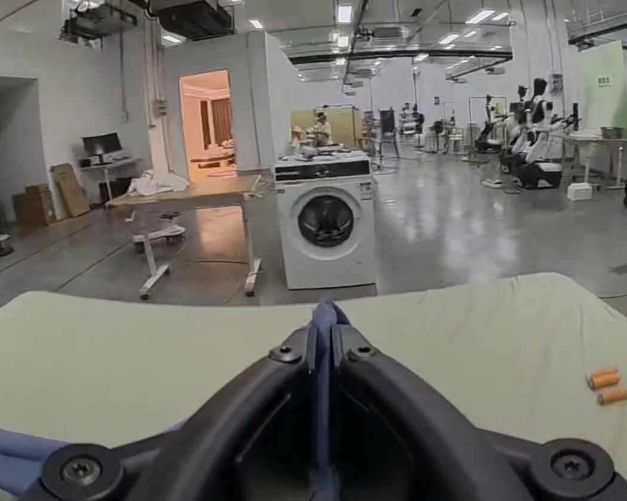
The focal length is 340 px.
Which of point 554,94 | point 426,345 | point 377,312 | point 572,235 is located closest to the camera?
point 426,345

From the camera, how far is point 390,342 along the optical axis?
2.570 feet

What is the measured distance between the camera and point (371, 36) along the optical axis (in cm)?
682.1

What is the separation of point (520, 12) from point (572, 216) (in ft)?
16.229

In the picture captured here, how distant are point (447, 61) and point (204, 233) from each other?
677.9cm

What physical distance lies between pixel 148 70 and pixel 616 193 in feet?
27.257

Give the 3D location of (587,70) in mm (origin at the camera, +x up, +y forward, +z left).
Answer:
(2602, 3627, -4327)

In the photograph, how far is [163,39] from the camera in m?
5.894

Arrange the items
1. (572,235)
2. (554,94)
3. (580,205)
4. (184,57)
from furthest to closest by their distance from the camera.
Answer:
1. (184,57)
2. (554,94)
3. (580,205)
4. (572,235)

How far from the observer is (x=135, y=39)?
5.258m

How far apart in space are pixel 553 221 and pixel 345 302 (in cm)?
300.1

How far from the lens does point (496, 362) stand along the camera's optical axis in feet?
2.126

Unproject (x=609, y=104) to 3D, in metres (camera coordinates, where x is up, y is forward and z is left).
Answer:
(1.864, 3.311, -4.269)

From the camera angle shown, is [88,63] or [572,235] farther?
[88,63]

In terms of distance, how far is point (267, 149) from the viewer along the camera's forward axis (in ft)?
21.915

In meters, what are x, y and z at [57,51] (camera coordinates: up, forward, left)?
(3.087, 4.014, 4.458)

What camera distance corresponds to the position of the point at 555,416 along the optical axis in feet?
1.552

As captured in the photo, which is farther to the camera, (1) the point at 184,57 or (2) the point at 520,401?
(1) the point at 184,57

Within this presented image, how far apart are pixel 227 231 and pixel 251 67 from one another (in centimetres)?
414.4

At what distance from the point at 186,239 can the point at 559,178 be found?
483.8 cm

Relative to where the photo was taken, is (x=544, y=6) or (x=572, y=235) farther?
(x=544, y=6)

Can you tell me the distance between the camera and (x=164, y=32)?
5.781 meters

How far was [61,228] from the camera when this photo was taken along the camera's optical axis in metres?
4.191
